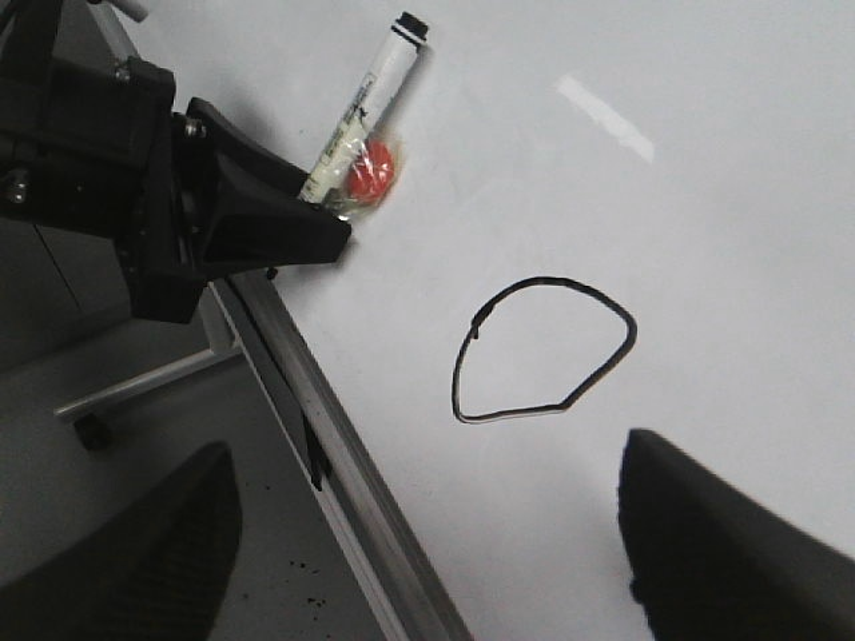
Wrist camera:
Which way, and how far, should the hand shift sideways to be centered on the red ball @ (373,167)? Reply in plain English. About 2.4 cm left, I think.
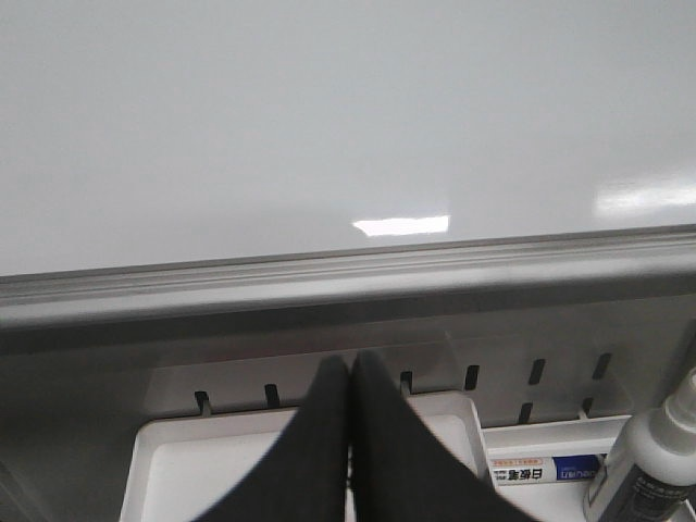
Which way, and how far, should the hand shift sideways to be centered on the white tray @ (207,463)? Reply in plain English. About 8.4 cm left, I think.
